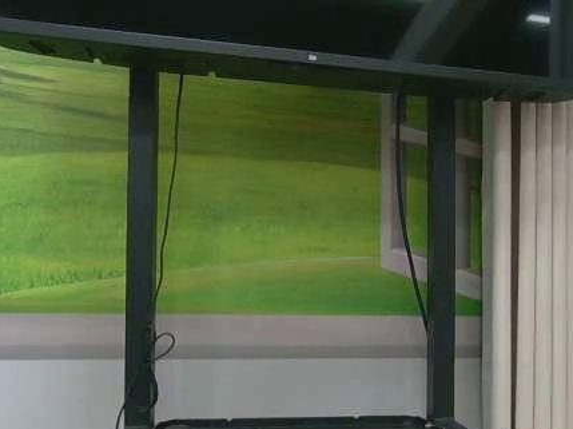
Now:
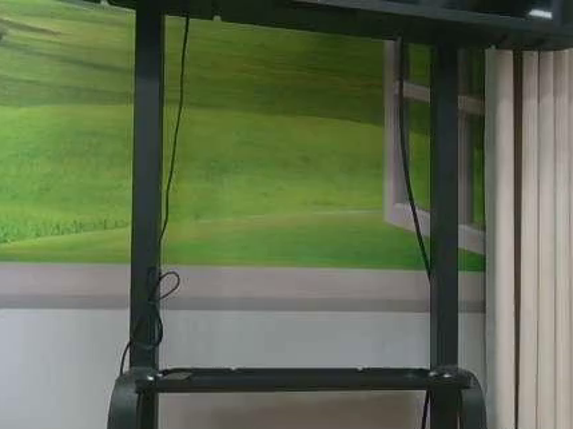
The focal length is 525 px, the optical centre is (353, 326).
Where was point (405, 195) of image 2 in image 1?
[401, 240]
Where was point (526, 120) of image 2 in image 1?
[524, 171]
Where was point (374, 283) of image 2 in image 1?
[371, 330]
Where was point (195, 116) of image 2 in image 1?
[191, 164]
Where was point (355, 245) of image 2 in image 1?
[352, 291]
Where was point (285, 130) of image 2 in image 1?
[281, 176]
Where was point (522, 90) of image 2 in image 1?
[520, 141]
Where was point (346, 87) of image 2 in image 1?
[343, 132]
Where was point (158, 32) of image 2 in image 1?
[152, 89]
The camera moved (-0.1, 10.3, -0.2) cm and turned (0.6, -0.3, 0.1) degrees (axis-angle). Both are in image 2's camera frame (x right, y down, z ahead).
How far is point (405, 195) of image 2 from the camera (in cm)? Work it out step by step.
In image 1: (401, 240)
Lens distortion: small
Without the rotation = (401, 240) rotated by (-0.6, 0.3, -0.1) degrees = (404, 246)
Disparity in y = 246 - 195 = 51 px
Pixels from centre = 246 - 326 = -80 px
Depth = (focal length * move down - pixels from centre * move ahead) / disparity = (525 * 10.3 - (-80) * (-0.2)) / 51 = (5407.5 - 16) / 51 = 5391.5 / 51 = 105.7 cm
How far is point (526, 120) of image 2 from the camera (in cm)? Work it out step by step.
In image 1: (524, 171)
Lens distortion: small
Without the rotation = (524, 171) rotated by (-0.6, 0.3, -0.1) degrees = (526, 176)
Disparity in y = 176 - 120 = 56 px
Pixels from centre = 176 - 326 = -150 px
Depth = (focal length * move down - pixels from centre * move ahead) / disparity = (525 * 10.3 - (-150) * (-0.2)) / 56 = (5407.5 - 30) / 56 = 5377.5 / 56 = 96.0 cm
